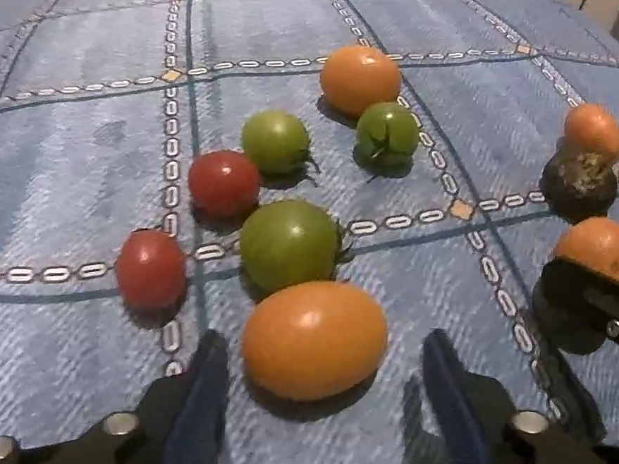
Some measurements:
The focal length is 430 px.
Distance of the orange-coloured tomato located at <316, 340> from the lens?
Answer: About 11.3 cm.
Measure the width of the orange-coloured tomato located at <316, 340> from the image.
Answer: Somewhere near 4.2 cm.
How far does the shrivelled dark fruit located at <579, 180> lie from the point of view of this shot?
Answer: Its depth is about 18.3 cm.
